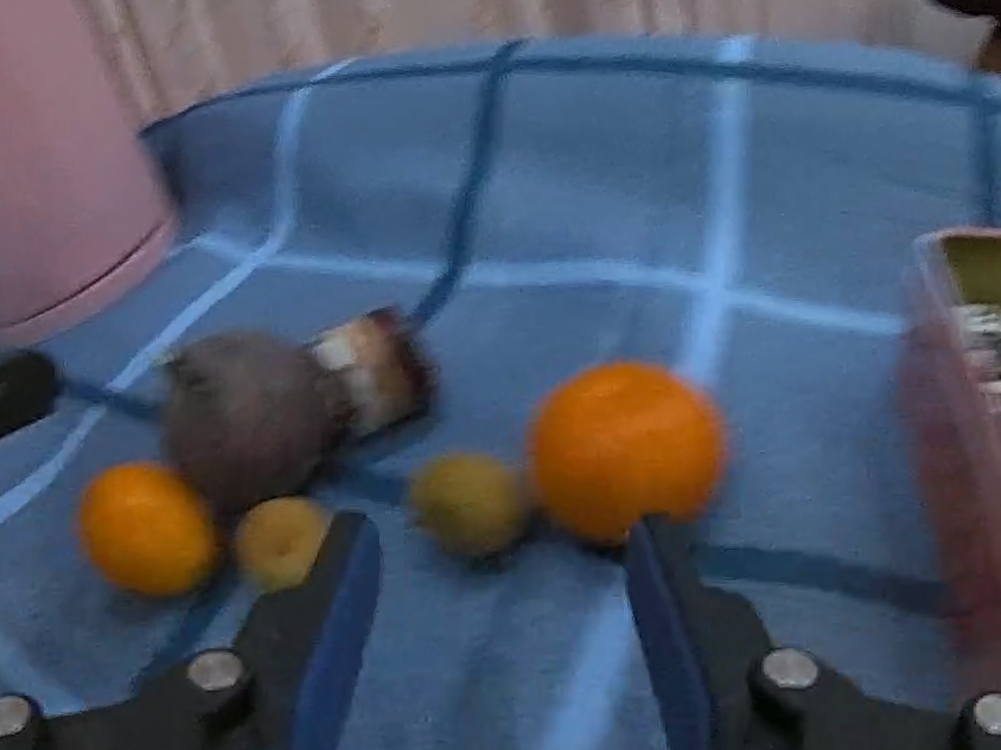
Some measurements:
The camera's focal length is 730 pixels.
Operator: Would the horizontal pixel coordinate of the centre be larger than that of the pink bin seen at [27, 183]?
Robot: Yes.
Operator: If the small orange seen at [626, 440] is nudged a bit to the right in the camera view, does the horizontal gap between it and the brown-yellow fruit seen at [469, 499] shrink?
Robot: No.
Operator: Which direction, right or left, is a sideways-moving arm going if it passes over the small orange seen at [626, 440] before the brown-yellow fruit seen at [469, 499]?
Robot: Left.
Operator: Bucketing x into two bins where bin 0 is the left half, which does the part of the pink bin seen at [27, 183] fall in, column 1 or column 0?
Robot: Column 0.
